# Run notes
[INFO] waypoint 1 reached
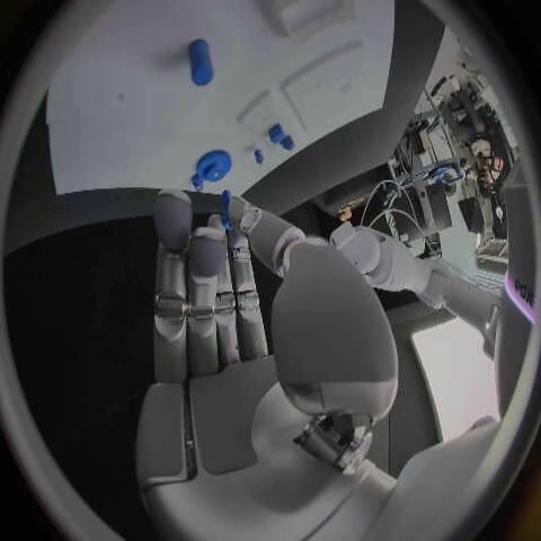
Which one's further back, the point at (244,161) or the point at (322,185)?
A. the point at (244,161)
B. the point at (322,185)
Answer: B
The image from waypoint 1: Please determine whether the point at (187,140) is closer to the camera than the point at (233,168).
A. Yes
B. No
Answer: A
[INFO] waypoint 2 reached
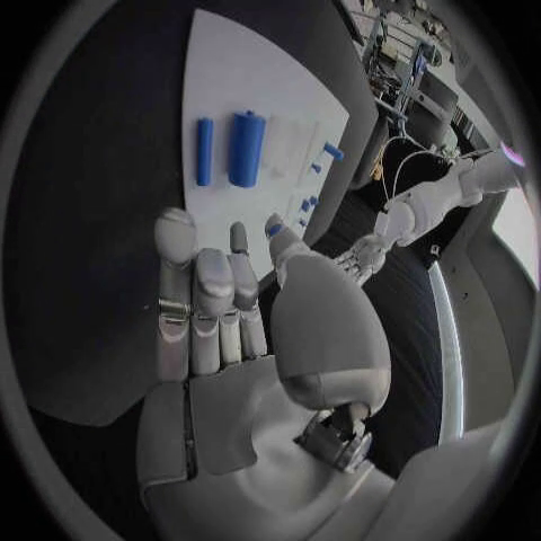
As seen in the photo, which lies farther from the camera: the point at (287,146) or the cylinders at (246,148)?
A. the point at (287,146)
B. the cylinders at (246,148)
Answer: A
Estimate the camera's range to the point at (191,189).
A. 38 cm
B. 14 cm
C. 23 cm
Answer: B
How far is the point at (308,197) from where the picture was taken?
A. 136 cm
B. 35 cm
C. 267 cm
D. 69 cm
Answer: B
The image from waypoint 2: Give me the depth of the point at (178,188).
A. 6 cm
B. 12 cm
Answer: B
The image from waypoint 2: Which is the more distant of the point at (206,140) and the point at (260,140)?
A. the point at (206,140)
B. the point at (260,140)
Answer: B
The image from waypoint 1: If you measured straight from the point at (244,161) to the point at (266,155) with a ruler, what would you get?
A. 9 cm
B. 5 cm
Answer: B
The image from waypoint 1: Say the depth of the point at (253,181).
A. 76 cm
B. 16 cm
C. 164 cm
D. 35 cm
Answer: D
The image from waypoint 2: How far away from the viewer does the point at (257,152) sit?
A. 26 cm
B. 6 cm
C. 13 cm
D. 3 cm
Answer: C
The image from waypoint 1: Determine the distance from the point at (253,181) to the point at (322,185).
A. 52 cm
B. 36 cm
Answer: B
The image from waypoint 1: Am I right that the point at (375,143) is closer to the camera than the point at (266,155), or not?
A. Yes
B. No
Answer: B
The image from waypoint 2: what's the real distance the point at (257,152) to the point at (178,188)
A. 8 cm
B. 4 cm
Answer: A
